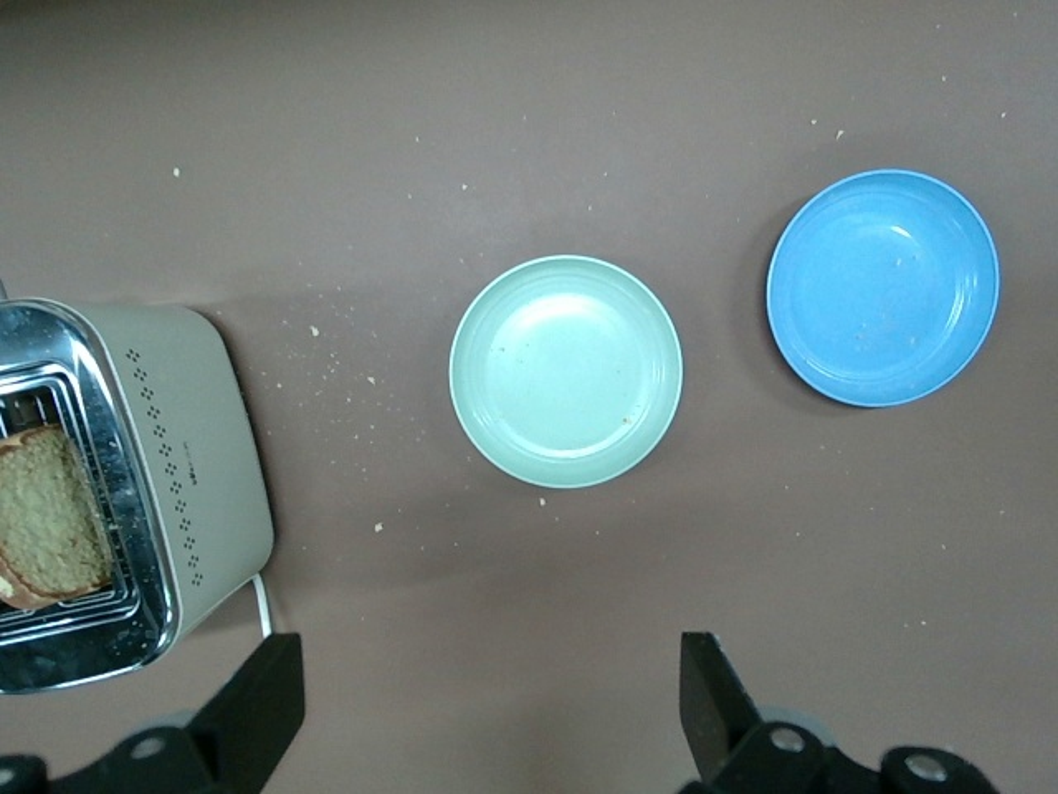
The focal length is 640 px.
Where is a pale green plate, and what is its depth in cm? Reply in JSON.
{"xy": [566, 373], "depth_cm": 56.0}
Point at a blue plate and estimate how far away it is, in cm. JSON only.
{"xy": [883, 286], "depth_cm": 54.9}
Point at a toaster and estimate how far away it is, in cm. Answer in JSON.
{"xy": [192, 482], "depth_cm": 45.4}
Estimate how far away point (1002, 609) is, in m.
0.59
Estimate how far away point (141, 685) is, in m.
0.60
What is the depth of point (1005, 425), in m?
0.57
